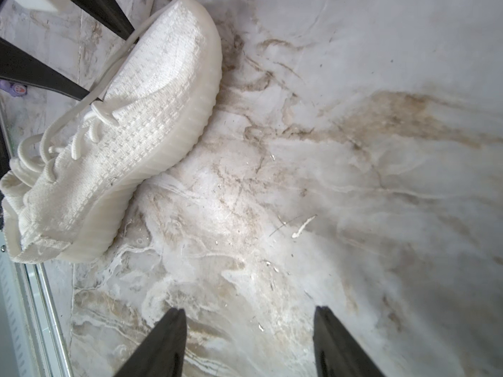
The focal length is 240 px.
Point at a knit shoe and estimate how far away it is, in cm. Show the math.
Pixel: (68, 197)
Opposite edges: (8, 253), (220, 47)
Span in the image = √((220 − 8)² + (253 − 47)²) = 296 px
Physical span ≈ 21.7 cm
Depth = focal length × physical span ÷ span in the image = 240 × 21.7 ÷ 296 = 17.6 cm
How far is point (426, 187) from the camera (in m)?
0.11
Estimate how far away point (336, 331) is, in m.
0.08
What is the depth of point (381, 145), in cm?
12.2
